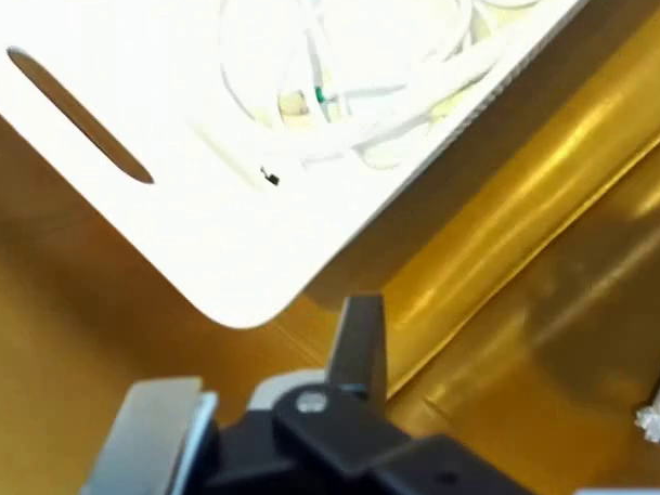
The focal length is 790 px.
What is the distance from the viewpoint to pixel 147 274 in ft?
1.657

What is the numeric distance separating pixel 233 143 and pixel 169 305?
11.1 cm

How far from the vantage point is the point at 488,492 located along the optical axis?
8.7cm

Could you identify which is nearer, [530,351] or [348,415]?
[348,415]

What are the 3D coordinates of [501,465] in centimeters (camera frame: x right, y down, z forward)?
(10.9, 14.0, 50.0)

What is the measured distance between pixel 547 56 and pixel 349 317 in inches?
14.29

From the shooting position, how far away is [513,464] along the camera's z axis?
498 millimetres

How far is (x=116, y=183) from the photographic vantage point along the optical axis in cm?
40.5

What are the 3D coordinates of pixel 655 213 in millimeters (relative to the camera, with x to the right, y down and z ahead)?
(195, -20, 455)

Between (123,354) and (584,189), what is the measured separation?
0.899 feet

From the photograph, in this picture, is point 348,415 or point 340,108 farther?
point 340,108

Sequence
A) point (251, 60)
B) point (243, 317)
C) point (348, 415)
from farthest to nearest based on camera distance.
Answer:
1. point (251, 60)
2. point (243, 317)
3. point (348, 415)

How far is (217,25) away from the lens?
1.698 feet

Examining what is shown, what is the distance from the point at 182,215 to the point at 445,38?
18.6 centimetres

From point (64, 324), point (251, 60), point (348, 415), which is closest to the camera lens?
point (348, 415)

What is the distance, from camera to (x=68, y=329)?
0.433 meters

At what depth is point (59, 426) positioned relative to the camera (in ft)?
1.230

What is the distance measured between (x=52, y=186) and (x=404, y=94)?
220 millimetres

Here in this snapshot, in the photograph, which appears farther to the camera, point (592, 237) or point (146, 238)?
point (592, 237)

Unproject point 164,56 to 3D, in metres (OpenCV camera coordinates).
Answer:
(-0.104, -0.122, 0.531)

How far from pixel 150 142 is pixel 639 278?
0.977ft

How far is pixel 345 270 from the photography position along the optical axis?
0.503 m

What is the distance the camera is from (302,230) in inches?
20.18
